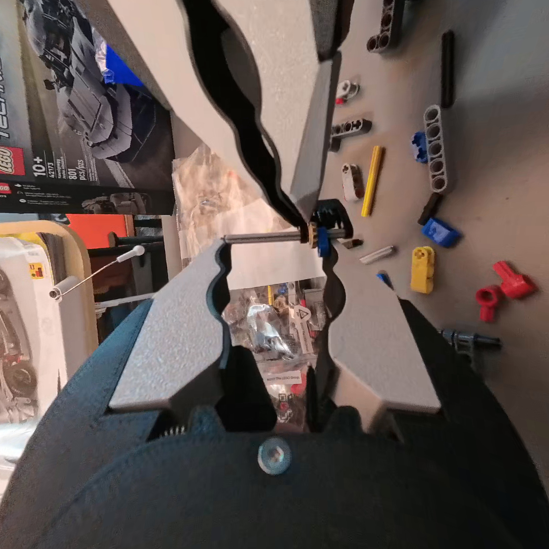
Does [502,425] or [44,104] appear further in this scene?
[44,104]

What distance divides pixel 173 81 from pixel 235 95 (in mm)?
21

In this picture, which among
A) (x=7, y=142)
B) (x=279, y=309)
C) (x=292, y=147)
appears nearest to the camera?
(x=292, y=147)

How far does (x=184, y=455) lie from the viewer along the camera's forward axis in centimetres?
5.0

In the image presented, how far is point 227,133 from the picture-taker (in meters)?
0.096

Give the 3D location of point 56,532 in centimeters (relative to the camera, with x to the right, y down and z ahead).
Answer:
(-3.3, 3.9, 4.2)

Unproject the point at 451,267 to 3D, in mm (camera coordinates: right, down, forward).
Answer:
(85, -4, 129)

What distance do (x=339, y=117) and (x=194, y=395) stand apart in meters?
0.183

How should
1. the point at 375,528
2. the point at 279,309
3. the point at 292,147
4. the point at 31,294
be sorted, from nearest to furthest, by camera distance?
the point at 375,528 < the point at 292,147 < the point at 279,309 < the point at 31,294

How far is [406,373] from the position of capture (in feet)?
0.223

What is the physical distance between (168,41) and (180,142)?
0.442 meters

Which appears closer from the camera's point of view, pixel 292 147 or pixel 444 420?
pixel 444 420

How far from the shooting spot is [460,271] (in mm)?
127

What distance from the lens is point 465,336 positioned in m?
0.122

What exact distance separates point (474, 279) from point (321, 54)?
0.368ft

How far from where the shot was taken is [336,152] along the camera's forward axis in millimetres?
181

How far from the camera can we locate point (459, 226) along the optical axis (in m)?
0.124

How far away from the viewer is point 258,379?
9.1 cm

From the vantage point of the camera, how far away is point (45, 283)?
28.3 cm

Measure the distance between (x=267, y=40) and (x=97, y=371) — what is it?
0.315 feet

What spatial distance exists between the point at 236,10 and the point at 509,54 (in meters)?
0.109

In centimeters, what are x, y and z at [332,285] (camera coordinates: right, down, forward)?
(2.3, 0.4, 10.6)

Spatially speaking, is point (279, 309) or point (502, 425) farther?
point (279, 309)
